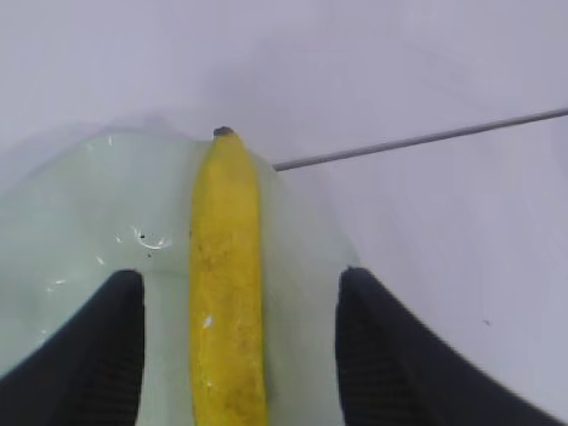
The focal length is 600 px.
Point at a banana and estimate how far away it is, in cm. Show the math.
Location: (232, 295)
Endpoints: (190, 300), (262, 296)
Size in pixels = sqrt((262 - 190)^2 + (300 - 296)^2) = 72 px
Actual size: about 3.7 cm
Distance from the camera = focal length * actual size / size in pixels = 600 * 3.7 / 72 = 30.8 cm
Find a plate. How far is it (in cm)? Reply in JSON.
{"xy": [38, 295], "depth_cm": 31.7}
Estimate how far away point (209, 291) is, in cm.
29.9
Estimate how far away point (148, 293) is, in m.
0.335
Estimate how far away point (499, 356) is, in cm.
34.8
